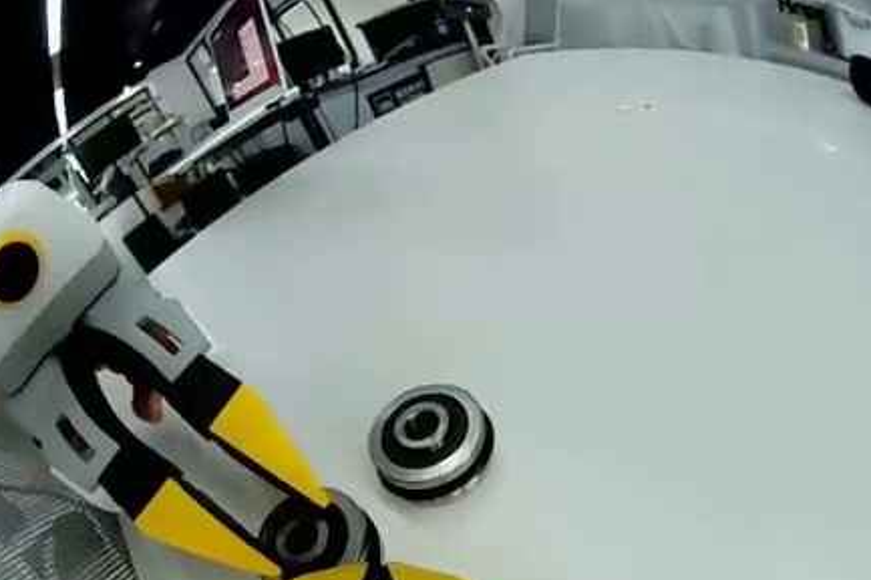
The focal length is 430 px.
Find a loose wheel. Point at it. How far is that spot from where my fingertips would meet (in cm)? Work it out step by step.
Where the fingertips would meet: at (390, 546), depth ≈ 12.5 cm
Loose wheel: at (431, 438), depth ≈ 14.0 cm
Ahead = object depth - fingertip depth = 14.0 - 12.5 = 1.5 cm
Right of the fingertips ≈ 1.4 cm
Down from the fingertips ≈ -3.3 cm
Straight-line distance = sqrt(ahead^2 + right^2 + down^2) = sqrt(1.5^2 + 1.4^2 + (-3.3)^2) = 3.9 cm
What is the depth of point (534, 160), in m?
0.322
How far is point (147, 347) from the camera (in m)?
0.144
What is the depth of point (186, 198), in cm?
311.1
